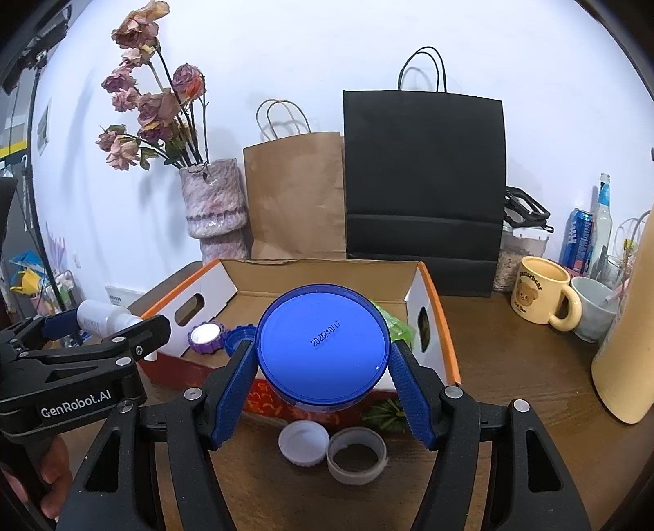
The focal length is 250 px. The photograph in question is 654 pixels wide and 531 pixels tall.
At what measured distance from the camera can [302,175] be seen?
41.3 cm

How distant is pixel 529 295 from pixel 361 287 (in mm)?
265

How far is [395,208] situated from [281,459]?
1.135 feet

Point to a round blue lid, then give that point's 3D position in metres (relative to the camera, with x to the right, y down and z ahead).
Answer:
[323, 343], at (0.000, 0.031, 0.114)

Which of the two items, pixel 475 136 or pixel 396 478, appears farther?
pixel 475 136

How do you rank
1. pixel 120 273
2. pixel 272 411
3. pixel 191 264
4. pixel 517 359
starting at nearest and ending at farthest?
1. pixel 272 411
2. pixel 517 359
3. pixel 191 264
4. pixel 120 273

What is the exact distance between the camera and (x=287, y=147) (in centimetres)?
40.5

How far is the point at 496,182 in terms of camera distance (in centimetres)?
28.8

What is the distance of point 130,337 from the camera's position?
0.331 ft

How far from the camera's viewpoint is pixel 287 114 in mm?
422

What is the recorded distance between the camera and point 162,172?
0.55 m

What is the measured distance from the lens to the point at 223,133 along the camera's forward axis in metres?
0.47

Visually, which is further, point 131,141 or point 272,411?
point 131,141

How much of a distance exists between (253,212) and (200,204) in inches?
4.38

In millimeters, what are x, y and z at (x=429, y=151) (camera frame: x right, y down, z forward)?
(152, -180, 306)

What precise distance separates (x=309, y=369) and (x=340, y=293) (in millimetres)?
45

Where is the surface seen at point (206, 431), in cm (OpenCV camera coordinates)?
(-3.4, 4.5, 5.7)

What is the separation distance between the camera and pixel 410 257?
1.234 ft
